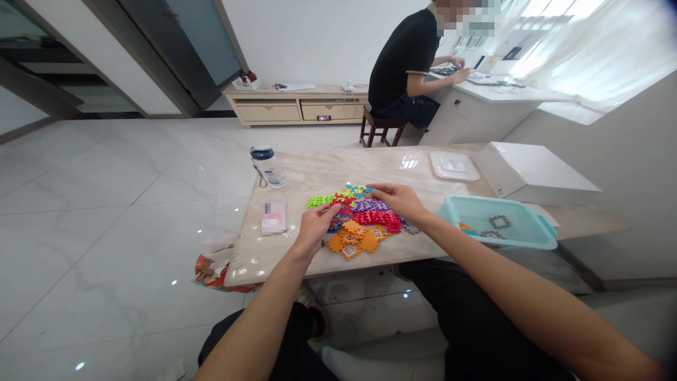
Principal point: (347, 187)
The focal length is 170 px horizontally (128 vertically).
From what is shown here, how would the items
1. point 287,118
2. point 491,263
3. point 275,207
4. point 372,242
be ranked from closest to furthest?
1. point 491,263
2. point 372,242
3. point 275,207
4. point 287,118

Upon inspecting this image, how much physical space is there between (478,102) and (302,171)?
98.6 centimetres

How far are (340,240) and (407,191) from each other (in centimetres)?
28.1

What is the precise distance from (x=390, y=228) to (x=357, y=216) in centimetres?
11.5

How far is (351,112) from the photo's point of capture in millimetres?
1767

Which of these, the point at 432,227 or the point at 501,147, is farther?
the point at 501,147

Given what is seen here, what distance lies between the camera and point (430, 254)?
49.2 cm

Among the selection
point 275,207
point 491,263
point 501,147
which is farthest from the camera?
point 501,147

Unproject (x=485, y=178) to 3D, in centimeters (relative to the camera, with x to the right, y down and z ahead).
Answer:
(62.0, -5.4, 75.2)

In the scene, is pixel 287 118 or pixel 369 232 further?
pixel 287 118

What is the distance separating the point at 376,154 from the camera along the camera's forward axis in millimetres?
851

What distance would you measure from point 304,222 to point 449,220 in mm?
379

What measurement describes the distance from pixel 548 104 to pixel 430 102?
0.596m

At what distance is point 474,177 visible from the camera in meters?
0.755

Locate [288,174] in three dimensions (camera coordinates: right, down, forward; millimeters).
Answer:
(-243, -69, 698)

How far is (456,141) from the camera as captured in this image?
3.544ft

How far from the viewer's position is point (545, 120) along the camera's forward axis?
1.011 m

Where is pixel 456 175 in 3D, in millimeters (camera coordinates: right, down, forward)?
(492, -73, 754)

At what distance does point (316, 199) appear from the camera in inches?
23.59

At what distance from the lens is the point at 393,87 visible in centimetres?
100.7

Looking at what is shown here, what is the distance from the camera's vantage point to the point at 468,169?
786 millimetres

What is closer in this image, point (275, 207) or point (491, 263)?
point (491, 263)

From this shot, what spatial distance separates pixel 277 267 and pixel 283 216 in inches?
11.07
